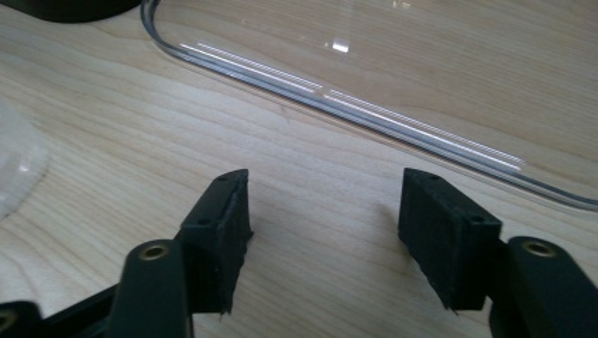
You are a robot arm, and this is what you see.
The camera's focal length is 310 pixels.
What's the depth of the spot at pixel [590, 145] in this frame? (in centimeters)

12.7

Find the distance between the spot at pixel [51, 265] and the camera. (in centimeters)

10.5

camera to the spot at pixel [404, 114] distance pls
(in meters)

0.134

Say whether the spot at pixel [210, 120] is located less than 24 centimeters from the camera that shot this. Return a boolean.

true

